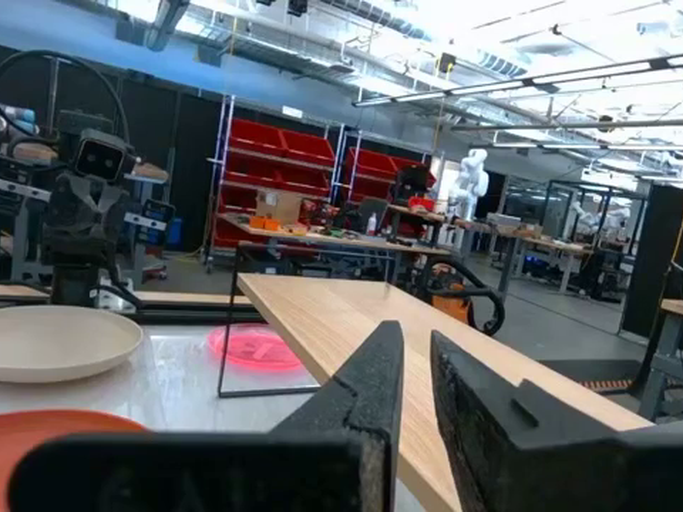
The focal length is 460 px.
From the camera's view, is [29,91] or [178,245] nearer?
[29,91]

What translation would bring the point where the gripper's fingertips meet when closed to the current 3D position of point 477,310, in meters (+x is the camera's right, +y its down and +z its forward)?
(1.112, 0.435, 3.658)

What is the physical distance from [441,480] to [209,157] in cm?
417.9

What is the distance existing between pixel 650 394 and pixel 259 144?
3.383 meters

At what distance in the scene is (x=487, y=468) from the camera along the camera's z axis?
0.066 metres

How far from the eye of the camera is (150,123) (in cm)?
391.3

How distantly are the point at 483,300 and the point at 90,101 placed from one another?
332.8 centimetres

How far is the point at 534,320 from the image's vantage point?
14.333 feet

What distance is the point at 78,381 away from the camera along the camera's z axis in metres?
0.501

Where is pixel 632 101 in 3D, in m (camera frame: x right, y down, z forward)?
(3.076, -1.633, 4.694)

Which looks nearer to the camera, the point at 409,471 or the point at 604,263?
the point at 409,471

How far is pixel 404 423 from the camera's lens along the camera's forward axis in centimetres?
23.4

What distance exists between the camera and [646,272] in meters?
3.898

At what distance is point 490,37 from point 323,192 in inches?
82.52

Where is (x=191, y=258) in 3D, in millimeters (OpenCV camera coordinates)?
(-1316, 19, 4125)

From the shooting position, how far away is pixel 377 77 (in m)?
4.870

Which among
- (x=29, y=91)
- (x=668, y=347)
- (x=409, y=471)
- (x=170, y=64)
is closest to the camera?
(x=409, y=471)

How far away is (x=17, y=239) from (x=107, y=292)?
2032mm

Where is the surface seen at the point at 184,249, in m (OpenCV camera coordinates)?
(-1.371, -0.055, 4.103)

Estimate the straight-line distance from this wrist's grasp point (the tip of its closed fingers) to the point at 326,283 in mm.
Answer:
418

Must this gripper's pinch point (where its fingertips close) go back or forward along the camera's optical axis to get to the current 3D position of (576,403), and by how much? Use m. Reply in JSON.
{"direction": "forward", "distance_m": 0.185}

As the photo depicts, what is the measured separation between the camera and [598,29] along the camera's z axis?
374.5cm

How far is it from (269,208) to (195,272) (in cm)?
90.5

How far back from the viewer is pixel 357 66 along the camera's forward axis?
4.753 m

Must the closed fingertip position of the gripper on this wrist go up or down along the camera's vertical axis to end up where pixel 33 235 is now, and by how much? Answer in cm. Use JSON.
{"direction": "up", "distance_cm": 12.4}

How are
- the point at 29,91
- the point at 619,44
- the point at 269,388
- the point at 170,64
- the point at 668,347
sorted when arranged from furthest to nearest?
the point at 170,64 → the point at 619,44 → the point at 29,91 → the point at 668,347 → the point at 269,388

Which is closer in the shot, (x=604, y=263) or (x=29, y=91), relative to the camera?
(x=29, y=91)
